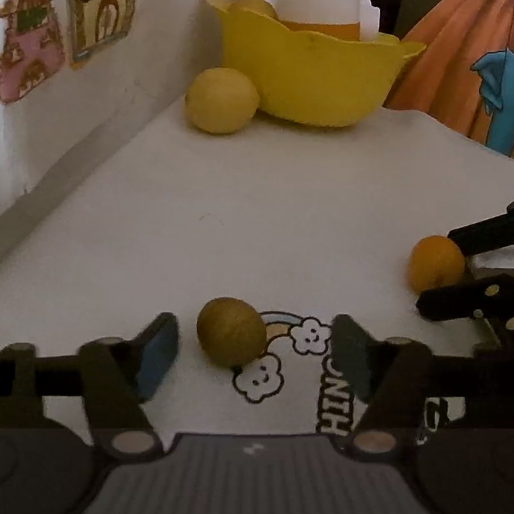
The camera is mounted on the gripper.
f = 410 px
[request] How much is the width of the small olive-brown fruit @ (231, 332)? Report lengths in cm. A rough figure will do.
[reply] Approximately 3 cm
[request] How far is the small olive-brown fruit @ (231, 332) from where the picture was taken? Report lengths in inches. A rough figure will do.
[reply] Approximately 6 in
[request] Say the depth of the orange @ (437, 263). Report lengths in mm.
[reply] Approximately 208 mm
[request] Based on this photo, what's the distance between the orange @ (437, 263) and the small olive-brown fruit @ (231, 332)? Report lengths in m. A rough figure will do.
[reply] Approximately 0.12 m
